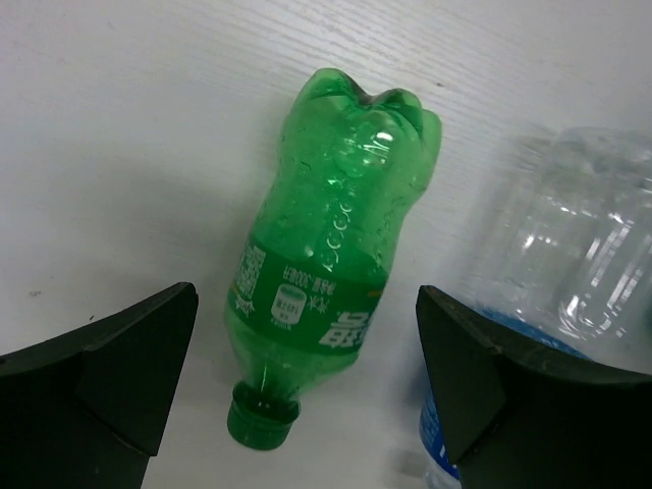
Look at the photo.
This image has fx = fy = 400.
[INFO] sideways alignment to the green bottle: right: 0.8 centimetres
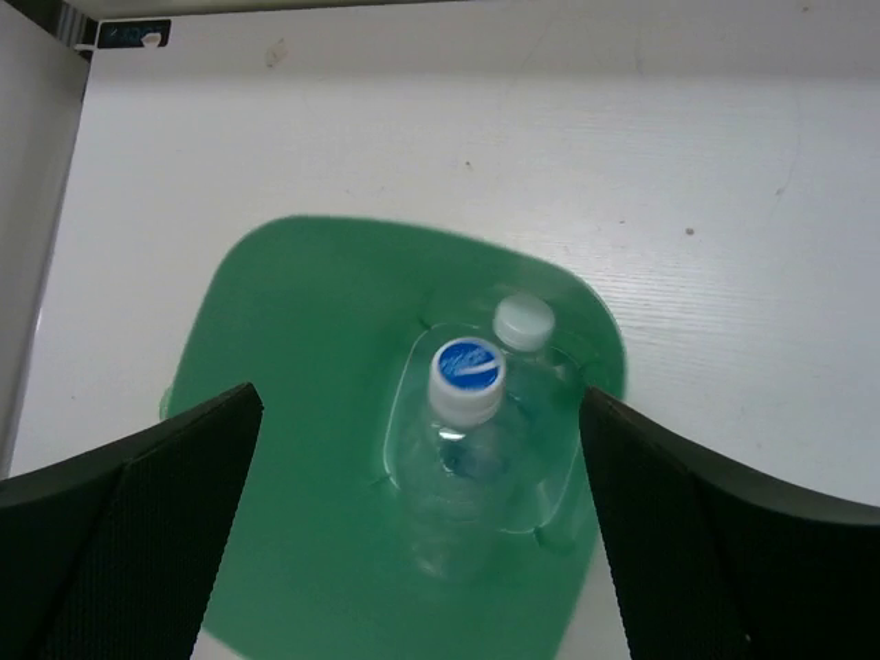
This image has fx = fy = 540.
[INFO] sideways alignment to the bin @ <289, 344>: left: 8.6 centimetres
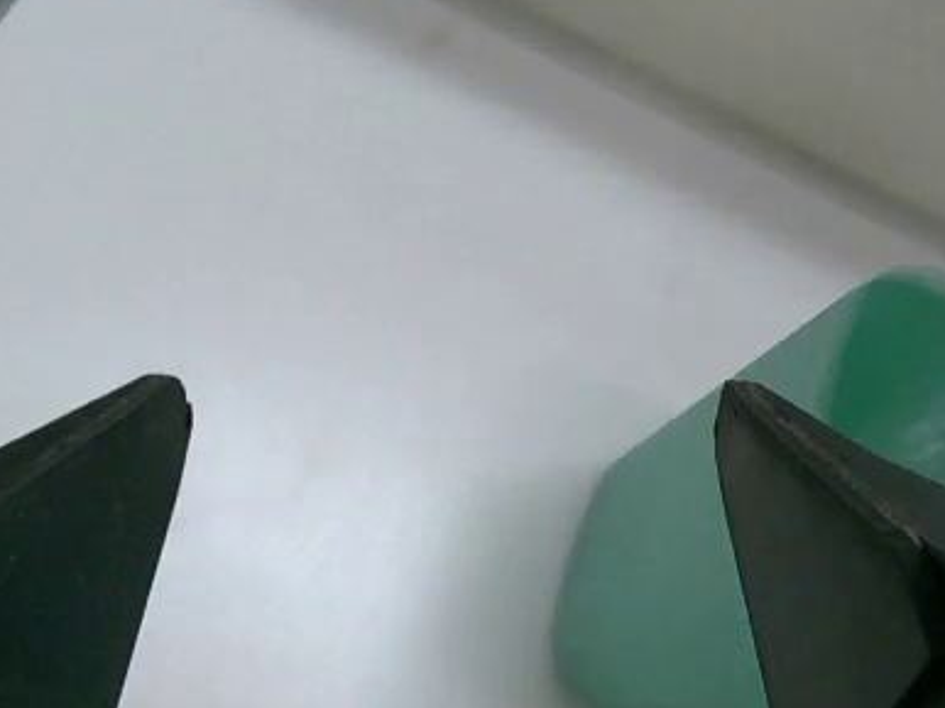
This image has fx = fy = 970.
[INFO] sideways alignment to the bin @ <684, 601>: right: 9.9 centimetres
